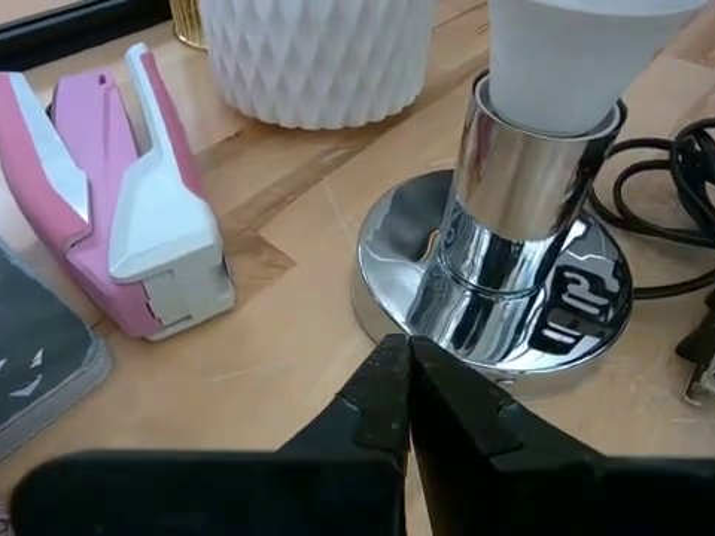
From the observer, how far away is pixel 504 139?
125 mm

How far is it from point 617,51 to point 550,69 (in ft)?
0.043

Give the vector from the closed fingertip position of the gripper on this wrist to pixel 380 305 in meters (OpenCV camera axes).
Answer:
(0.000, -0.008, 0.050)

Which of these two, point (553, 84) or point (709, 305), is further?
point (709, 305)

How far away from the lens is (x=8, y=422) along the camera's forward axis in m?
0.133

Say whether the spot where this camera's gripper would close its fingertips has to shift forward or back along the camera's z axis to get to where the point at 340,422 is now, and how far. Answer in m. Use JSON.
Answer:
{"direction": "back", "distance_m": 0.045}

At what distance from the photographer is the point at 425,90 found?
0.283 metres

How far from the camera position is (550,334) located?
154 mm

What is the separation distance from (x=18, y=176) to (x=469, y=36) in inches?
11.26

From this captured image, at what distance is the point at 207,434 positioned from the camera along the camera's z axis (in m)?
0.144

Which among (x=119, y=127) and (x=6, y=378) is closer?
(x=6, y=378)

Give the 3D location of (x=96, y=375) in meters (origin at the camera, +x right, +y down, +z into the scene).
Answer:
(-0.083, 0.034, 0.150)

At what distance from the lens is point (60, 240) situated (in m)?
0.152

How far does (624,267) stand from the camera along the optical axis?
0.173m

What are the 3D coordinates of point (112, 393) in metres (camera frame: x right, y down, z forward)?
(-0.078, 0.040, 0.151)

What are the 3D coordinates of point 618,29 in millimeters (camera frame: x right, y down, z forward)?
(50, -46, 93)

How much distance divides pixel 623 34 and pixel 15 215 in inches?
8.92

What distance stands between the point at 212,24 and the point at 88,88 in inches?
2.54

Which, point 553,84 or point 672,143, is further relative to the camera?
point 672,143

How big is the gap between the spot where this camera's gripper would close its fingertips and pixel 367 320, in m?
0.059

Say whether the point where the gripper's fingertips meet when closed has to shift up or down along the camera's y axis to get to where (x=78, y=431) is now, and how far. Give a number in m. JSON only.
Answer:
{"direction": "down", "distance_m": 0.029}

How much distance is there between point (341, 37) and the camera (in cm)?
20.6

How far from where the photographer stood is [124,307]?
0.482 feet

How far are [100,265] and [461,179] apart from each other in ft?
0.369

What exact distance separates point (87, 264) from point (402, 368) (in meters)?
0.111

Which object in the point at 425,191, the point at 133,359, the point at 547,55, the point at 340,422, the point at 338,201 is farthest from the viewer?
the point at 338,201

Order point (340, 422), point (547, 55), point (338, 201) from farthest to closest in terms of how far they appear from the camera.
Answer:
point (338, 201) > point (547, 55) > point (340, 422)
